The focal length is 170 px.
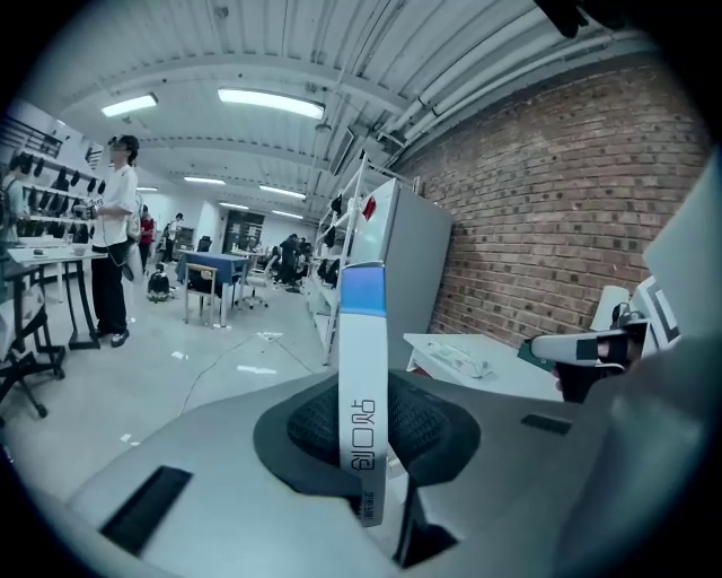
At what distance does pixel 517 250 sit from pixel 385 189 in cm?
89.2

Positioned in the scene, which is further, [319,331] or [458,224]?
[319,331]

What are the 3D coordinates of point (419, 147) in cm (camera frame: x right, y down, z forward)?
(75.1, -183.2, 179.0)

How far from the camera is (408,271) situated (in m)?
1.086

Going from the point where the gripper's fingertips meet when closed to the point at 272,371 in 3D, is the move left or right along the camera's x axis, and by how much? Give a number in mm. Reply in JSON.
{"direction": "left", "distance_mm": 782}

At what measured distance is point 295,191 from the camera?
3959 mm

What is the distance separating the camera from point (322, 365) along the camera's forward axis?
158.8 centimetres

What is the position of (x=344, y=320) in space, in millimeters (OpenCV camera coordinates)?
(-8, 16, 82)

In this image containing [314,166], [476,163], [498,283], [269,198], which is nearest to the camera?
[498,283]

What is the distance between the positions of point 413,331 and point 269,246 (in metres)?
4.120

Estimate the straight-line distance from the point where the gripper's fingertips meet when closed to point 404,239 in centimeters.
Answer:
101.6

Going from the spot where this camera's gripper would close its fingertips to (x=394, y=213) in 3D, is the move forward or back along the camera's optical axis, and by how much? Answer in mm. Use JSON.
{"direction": "forward", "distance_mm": 856}

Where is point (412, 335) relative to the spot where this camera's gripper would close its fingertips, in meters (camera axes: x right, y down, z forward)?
(0.203, 0.147, 0.569)

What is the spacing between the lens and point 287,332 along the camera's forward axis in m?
2.085

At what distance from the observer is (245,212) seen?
13.093ft

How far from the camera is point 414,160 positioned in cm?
186.6

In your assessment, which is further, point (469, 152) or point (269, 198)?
point (269, 198)

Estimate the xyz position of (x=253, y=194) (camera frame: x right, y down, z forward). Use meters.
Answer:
(-2.962, -2.549, 3.875)

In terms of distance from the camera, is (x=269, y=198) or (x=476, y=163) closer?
(x=476, y=163)

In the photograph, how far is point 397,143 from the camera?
1.757m

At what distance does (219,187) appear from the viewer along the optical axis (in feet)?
11.940

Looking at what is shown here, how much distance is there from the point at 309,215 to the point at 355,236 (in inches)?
132.77

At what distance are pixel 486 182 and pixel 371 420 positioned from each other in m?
1.529

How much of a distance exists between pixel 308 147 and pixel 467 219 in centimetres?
314.3

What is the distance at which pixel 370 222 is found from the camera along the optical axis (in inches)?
44.95

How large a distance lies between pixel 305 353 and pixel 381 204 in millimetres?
1607

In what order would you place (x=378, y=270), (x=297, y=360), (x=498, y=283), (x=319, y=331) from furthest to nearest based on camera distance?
(x=319, y=331) > (x=297, y=360) > (x=498, y=283) > (x=378, y=270)
